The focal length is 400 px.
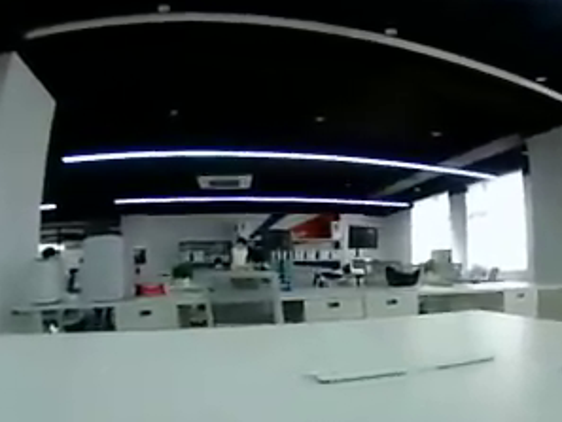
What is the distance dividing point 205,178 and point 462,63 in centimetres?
390.9

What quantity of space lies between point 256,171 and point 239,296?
387.7cm

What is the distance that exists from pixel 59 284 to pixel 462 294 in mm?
3097

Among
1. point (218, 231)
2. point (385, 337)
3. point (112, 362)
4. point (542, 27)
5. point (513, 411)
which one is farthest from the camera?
point (218, 231)

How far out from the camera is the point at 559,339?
62.8 cm

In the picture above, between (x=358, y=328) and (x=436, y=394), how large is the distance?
22.72 inches

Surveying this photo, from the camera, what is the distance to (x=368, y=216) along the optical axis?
642.1cm

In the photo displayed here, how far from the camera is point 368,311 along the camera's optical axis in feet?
8.398

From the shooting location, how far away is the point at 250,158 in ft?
18.559

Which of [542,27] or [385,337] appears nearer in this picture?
[385,337]

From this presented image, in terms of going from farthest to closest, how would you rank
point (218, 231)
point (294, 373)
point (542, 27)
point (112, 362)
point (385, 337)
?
point (218, 231)
point (542, 27)
point (385, 337)
point (112, 362)
point (294, 373)

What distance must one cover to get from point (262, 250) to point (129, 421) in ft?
20.044

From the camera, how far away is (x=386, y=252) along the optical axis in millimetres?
6234

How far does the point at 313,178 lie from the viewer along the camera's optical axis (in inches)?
239.56

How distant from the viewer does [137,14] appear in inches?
99.06

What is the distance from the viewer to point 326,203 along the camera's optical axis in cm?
642.2

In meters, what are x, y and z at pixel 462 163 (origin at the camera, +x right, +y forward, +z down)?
(2.776, 5.765, -0.825)

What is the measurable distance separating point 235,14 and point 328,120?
229.7cm

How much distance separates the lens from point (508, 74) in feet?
10.270

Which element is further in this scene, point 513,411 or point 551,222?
point 551,222

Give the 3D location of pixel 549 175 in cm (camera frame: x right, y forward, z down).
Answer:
(324.4, 412.3, -59.5)

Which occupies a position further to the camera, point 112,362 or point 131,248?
point 131,248

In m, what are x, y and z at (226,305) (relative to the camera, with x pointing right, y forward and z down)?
(-0.323, 2.223, 0.523)
